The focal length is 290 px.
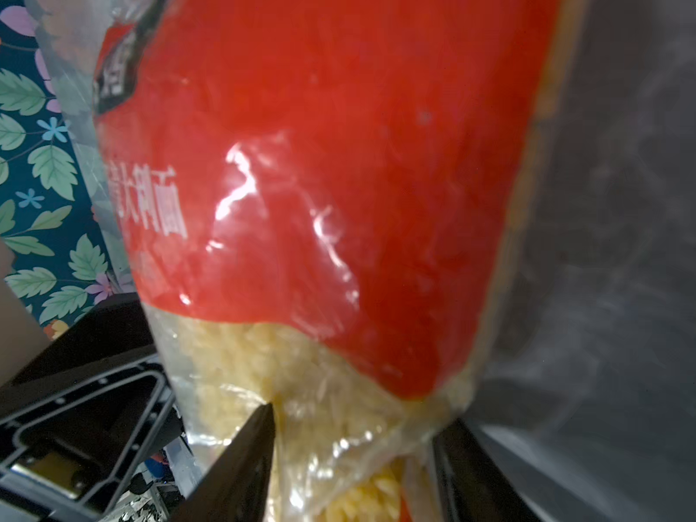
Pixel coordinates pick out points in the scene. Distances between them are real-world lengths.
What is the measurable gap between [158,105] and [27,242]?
0.598 meters

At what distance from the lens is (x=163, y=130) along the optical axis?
64mm

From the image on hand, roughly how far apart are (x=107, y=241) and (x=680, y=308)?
57.3cm

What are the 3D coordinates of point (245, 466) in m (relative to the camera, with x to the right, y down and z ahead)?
(-0.024, 0.046, 0.071)

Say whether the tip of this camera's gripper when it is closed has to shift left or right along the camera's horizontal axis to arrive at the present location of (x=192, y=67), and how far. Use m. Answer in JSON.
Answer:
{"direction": "left", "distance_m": 0.032}

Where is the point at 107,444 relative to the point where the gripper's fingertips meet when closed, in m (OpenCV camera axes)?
(-0.111, 0.031, 0.042)

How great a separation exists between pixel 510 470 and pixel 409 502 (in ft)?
0.110

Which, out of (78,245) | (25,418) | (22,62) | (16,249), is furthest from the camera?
(78,245)

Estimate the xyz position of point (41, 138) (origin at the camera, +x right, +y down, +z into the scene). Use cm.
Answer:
(-45.1, -16.8, 43.1)

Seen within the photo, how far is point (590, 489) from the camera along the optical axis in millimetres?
75

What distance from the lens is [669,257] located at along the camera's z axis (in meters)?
0.048

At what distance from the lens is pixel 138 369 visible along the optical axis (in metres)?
0.129

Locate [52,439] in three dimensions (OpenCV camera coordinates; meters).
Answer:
(-0.124, 0.070, 0.127)

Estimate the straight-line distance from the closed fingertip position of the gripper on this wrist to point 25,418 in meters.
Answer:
0.130

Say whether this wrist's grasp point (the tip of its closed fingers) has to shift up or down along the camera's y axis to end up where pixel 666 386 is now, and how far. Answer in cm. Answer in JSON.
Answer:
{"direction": "up", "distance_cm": 2.5}

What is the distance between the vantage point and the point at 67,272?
50.0 cm

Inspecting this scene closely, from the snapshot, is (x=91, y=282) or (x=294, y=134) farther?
(x=91, y=282)

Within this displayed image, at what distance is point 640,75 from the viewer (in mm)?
43

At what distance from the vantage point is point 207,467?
118 millimetres

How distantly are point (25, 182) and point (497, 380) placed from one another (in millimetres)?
640

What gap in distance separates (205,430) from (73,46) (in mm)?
336

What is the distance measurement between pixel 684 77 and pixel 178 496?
0.759 meters

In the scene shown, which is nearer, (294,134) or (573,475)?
(294,134)

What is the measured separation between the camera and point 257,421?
0.272ft

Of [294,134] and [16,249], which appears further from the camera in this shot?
[16,249]

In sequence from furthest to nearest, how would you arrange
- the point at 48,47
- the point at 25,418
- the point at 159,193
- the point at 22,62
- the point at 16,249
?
the point at 16,249
the point at 22,62
the point at 48,47
the point at 25,418
the point at 159,193

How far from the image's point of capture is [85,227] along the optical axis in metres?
0.498
